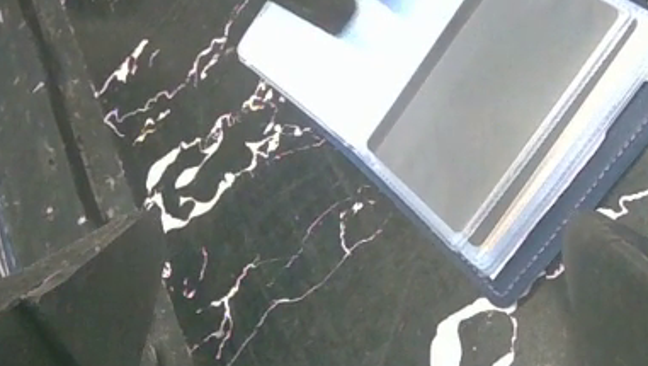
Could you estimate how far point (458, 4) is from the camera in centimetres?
25.2

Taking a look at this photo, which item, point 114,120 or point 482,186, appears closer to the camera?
point 482,186

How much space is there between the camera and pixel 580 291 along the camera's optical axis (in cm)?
13.5

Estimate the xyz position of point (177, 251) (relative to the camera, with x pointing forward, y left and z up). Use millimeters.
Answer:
(337, 65, -30)

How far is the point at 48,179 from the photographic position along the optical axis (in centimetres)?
41.1

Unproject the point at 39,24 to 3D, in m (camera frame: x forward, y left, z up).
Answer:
(0.442, 0.168, 0.094)

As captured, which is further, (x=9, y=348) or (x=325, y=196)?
(x=325, y=196)

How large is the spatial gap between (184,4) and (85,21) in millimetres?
80

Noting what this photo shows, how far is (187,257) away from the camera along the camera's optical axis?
33.3 cm

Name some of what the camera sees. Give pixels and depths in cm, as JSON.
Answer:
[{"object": "credit cards", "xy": [500, 89], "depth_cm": 23.5}]

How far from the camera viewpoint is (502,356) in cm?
23.8

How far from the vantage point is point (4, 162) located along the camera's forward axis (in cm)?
43.9

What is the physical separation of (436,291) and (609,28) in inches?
4.13

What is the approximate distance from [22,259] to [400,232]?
0.240 meters

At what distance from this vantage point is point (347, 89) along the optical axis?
276 millimetres

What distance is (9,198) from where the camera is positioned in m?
0.430

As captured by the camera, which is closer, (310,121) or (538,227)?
(538,227)

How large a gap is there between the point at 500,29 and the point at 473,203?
5.8 centimetres
